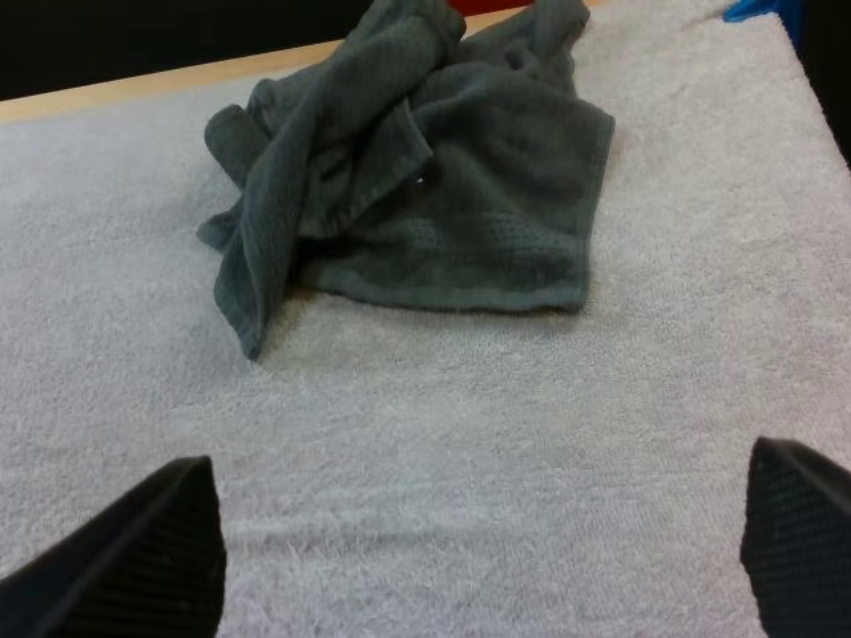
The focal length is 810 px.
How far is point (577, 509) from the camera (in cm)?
35.1
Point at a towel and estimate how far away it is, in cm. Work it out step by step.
Location: (418, 172)
Opposite edges: (242, 190), (610, 134)
Size in the image = sqrt((610 - 242)^2 + (190 - 134)^2) = 372 px
True size: about 22.2 cm
Distance = focal length * true size / size in the image = 810 * 22.2 / 372 = 48.3 cm
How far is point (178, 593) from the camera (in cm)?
9.5
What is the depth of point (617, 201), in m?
0.477
